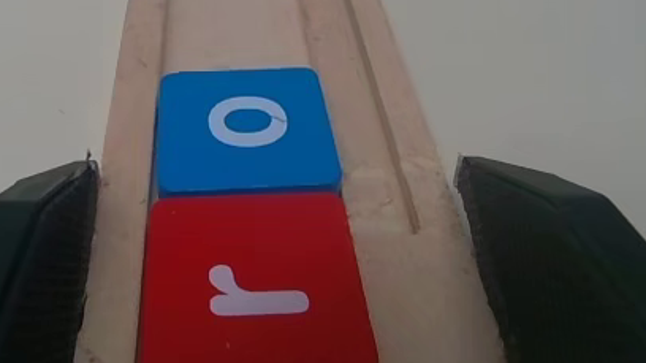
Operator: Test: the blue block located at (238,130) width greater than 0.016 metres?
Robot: Yes
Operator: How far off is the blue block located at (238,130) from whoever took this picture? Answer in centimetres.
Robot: The depth is 11.3 centimetres.
